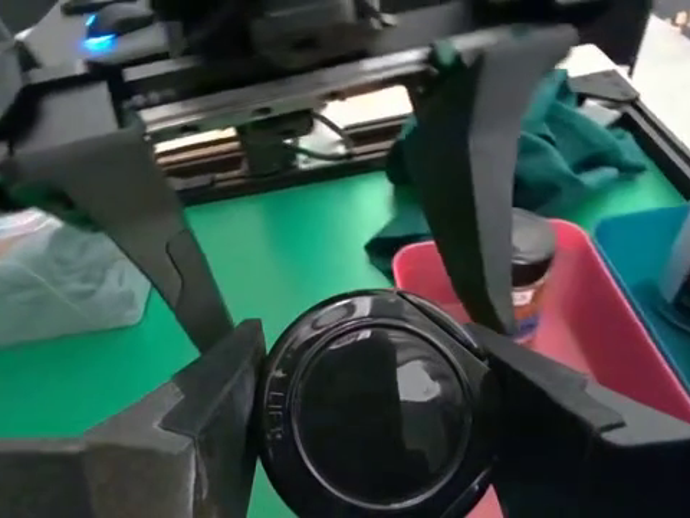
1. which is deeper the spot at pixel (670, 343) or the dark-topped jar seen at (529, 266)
the spot at pixel (670, 343)
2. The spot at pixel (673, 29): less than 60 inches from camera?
no
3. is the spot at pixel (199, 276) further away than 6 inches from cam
no
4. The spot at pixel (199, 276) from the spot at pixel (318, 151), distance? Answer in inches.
16.9 inches
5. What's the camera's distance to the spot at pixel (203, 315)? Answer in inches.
4.3 inches
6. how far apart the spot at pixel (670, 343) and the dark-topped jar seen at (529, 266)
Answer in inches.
5.6 inches
